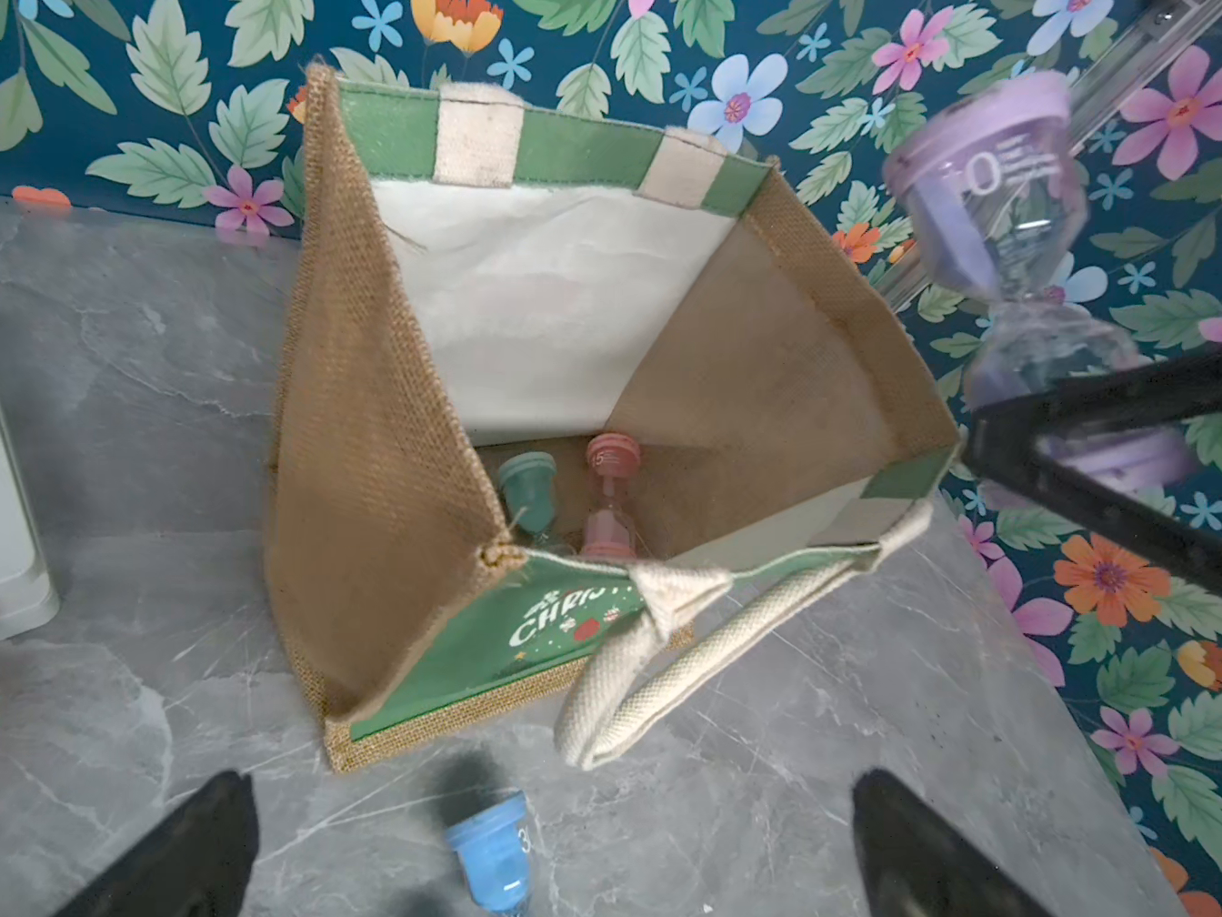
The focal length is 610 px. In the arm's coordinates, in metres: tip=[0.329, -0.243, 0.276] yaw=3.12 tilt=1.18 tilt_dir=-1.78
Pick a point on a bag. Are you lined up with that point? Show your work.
Bag: at (383, 397)
Where the gripper would land if lowered straight down: (336, 912)
Error right in the image ~ -0.039 m (measured in the arm's xy plane; from this camera angle, the point appears right of the landing spot)
Error up in the image ~ 0.099 m
Image right, in the arm's axes = (cos(yaw), sin(yaw)) = (cos(3.12), sin(3.12)) = (-1.000, 0.022)
Image up, in the arm's axes = (-sin(yaw), cos(yaw)) = (-0.022, -1.000)
Move = error right * image right + error up * image up = -0.039 * (-1.000, 0.022) + 0.099 * (-0.022, -1.000) = (0.037, -0.100) m
Target = tip + move = (0.329, -0.243) + (0.037, -0.100) = (0.366, -0.343) m
Length of the move = sqrt(0.037**2 + (-0.100)**2) = 0.107 m
Lined up (within 0.02 m)? 0.107 >= 0.02, so no
